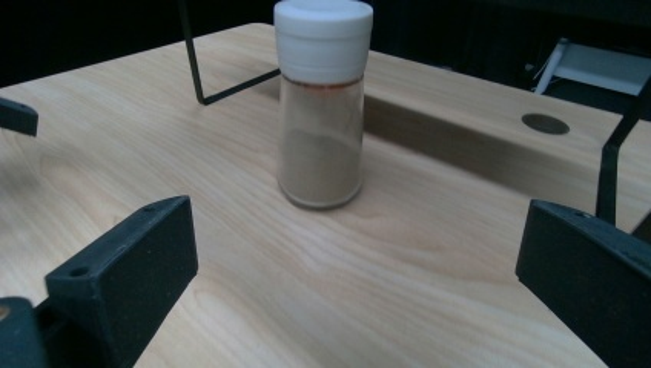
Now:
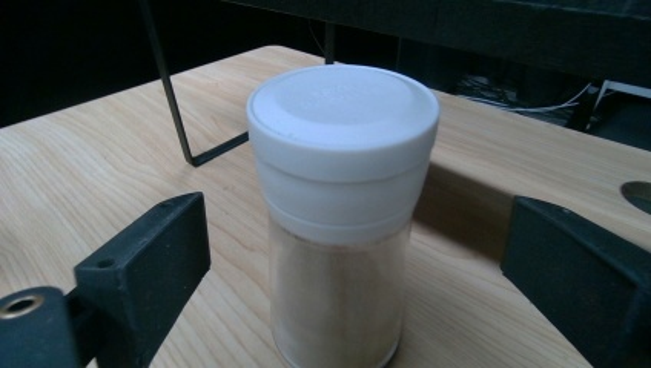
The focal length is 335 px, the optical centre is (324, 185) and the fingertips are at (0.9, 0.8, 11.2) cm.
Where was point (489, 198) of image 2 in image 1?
[428, 122]
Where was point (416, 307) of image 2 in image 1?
[373, 177]
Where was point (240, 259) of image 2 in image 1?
[249, 156]
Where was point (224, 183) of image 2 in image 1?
[230, 115]
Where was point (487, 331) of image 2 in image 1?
[419, 188]
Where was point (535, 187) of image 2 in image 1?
[462, 117]
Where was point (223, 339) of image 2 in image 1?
[243, 195]
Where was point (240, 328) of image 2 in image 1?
[254, 190]
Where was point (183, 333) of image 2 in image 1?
[215, 193]
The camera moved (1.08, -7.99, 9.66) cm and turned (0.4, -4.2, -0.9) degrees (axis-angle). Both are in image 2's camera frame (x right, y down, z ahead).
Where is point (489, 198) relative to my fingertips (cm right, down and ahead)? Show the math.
Same point in image 1: (428, 122)
Lens distortion: small
Without the rotation = (428, 122) rotated by (-0.4, 4.2, 0.9) degrees = (456, 125)
Parallax in y = 125 − 198 = -73 px
Pixels from centre = 125 − 185 = -60 px
Depth = (focal length × move down − pixels from centre × move ahead) / parallax = (335 × (-7.99) − (-60) × 9.66) / (-73) = (-2676.65 − (-579.6)) / (-73) = -2097.05 / (-73) = 28.7 cm
Right of the camera = (x − centre x) × depth / focal length = (489 − 324) × 28.7 / 335 = 14.1 cm
Down from the camera = (y − centre y) × depth / focal length = (198 − 185) × 28.7 / 335 = 1.1 cm
Offset = (right, down, depth) − fingertips = (14.1, 1.1, 28.7) − (0.9, 0.8, 11.2) = (13.2, 0.3, 17.5) cm
Between the fingers? no
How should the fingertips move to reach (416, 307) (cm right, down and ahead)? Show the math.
Same point in image 1: (373, 177)
Lens distortion: small
Without the rotation = (373, 177) rotated by (-0.4, 4.2, 0.9) degrees = (398, 180)
Parallax in y = 180 − 307 = -127 px
Pixels from centre = 180 − 185 = -5 px
Depth = (focal length × move down − pixels from centre × move ahead) / parallax = (335 × (-7.99) − (-5) × 9.66) / (-127) = (-2676.65 − (-48.3)) / (-127) = -2628.35 / (-127) = 20.7 cm
Right of the camera = (x − centre x) × depth / focal length = (416 − 324) × 20.7 / 335 = 5.7 cm
Down from the camera = (y − centre y) × depth / focal length = (307 − 185) × 20.7 / 335 = 7.5 cm
Offset = (right, down, depth) − fingertips = (5.7, 7.5, 20.7) − (0.9, 0.8, 11.2) = (4.8, 6.7, 9.5) cm
Between the fingers? no
